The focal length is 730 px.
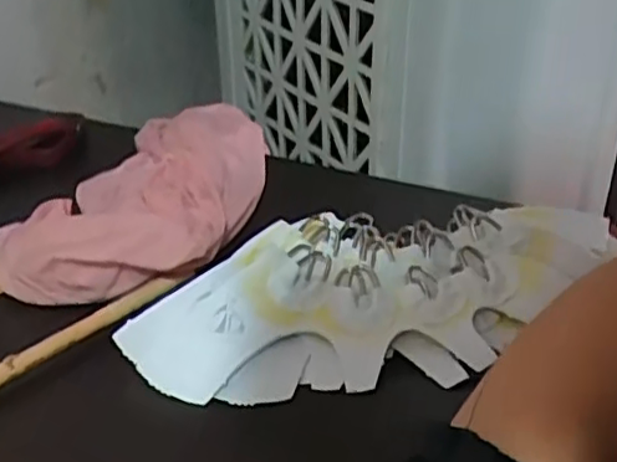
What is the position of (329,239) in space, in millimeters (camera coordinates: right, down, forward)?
(11, 4, 406)

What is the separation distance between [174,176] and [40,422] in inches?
6.47

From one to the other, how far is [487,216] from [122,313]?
20.6cm

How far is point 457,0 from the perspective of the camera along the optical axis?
1.456ft

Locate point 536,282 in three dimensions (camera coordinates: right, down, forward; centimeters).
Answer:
(12.3, 2.8, 39.4)

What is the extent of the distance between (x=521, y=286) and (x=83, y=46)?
536 millimetres

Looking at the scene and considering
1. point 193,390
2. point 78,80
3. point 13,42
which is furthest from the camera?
point 78,80

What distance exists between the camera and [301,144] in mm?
735

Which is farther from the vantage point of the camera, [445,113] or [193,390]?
[445,113]

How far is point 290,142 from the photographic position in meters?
0.75

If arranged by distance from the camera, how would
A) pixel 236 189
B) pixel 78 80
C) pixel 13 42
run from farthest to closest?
pixel 78 80 → pixel 13 42 → pixel 236 189

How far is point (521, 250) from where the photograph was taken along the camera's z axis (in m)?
0.40

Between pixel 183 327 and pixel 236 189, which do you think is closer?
pixel 183 327

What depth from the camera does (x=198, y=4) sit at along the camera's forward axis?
810mm

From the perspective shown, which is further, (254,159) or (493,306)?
(254,159)

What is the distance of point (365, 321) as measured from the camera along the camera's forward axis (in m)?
0.38

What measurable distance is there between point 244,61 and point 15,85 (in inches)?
8.78

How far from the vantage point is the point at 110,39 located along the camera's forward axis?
0.78 metres

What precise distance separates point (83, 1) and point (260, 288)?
48.5 cm

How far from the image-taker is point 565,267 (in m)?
0.40

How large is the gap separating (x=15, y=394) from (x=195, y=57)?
536mm

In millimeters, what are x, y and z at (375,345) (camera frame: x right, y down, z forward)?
(34, 59, 374)

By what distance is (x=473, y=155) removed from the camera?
0.79m
